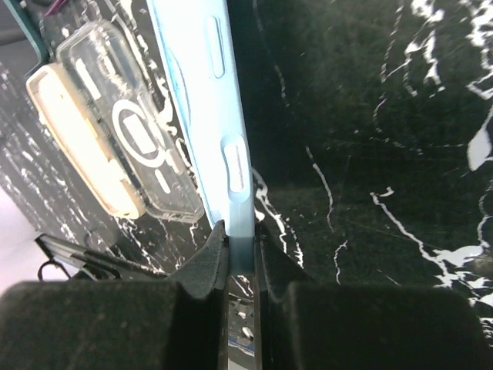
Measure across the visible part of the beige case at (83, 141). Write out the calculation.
Actual size ≈ 15.6 cm
Opposite edges: (36, 71), (134, 218)
Apparent size = √((134 − 36)² + (218 − 71)²) = 177 px
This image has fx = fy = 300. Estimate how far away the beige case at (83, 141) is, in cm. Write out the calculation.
Depth = focal length × actual size ÷ apparent size = 300 × 15.6 ÷ 177 = 26.4 cm
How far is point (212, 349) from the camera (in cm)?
6.5
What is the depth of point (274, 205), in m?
0.19
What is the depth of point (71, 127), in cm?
29.0
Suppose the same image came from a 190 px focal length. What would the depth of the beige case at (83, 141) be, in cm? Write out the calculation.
Depth = focal length × actual size ÷ apparent size = 190 × 15.6 ÷ 177 = 16.7 cm
